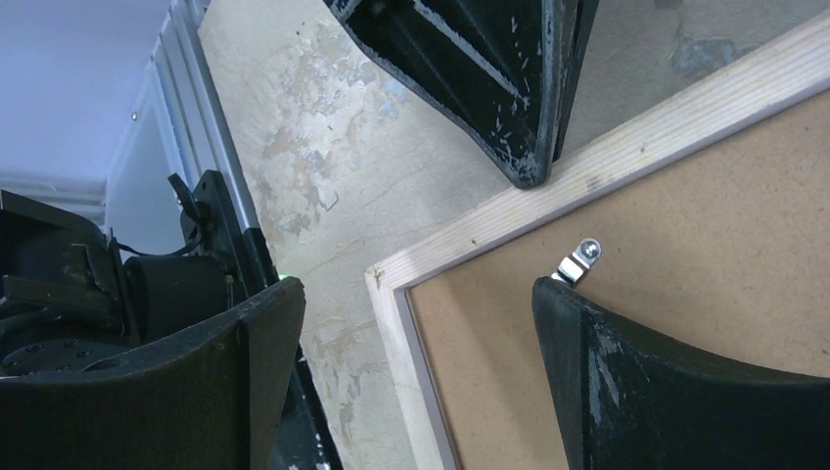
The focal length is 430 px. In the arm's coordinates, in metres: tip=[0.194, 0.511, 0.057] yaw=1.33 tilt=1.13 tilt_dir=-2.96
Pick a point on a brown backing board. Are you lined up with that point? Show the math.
Brown backing board: at (710, 271)
Spot straight below the gripper: (471, 283)
Offset right in the image ≈ 0.082 m
Offset up in the image ≈ 0.005 m
Image right, in the arm's axes = (cos(yaw), sin(yaw)) = (cos(1.33), sin(1.33)) = (0.238, 0.971)
Image up, in the arm's axes = (-sin(yaw), cos(yaw)) = (-0.971, 0.238)
Move = offset right · image right + offset up · image up = 0.082 · (0.238, 0.971) + 0.005 · (-0.971, 0.238) = (0.015, 0.081) m
Target = tip + move = (0.194, 0.511) + (0.015, 0.081) = (0.209, 0.592) m
Distance to move = √(0.015² + 0.081²) = 0.082 m
Lined up (within 0.02 m)? 0.082 ≥ 0.02, so no
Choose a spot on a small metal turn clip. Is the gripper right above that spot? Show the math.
Small metal turn clip: at (575, 266)
Spot straight below the gripper: (471, 283)
Offset right in the image ≈ 0.044 m
Offset up in the image ≈ 0.007 m
Image right, in the arm's axes = (cos(yaw), sin(yaw)) = (cos(1.33), sin(1.33)) = (0.238, 0.971)
Image up, in the arm's axes = (-sin(yaw), cos(yaw)) = (-0.971, 0.238)
Move = offset right · image right + offset up · image up = 0.044 · (0.238, 0.971) + 0.007 · (-0.971, 0.238) = (0.004, 0.044) m
Target = tip + move = (0.194, 0.511) + (0.004, 0.044) = (0.198, 0.555) m
Distance to move = √(0.004² + 0.044²) = 0.044 m
Lined up (within 0.02 m)? 0.044 ≥ 0.02, so no
